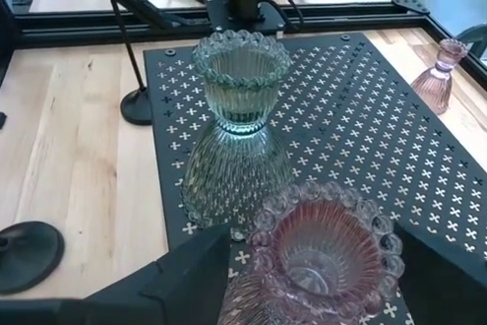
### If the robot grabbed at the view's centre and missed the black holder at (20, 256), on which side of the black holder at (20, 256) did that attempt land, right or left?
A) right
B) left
A

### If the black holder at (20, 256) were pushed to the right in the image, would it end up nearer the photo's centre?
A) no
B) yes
B

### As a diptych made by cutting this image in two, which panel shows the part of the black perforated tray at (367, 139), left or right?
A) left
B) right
B

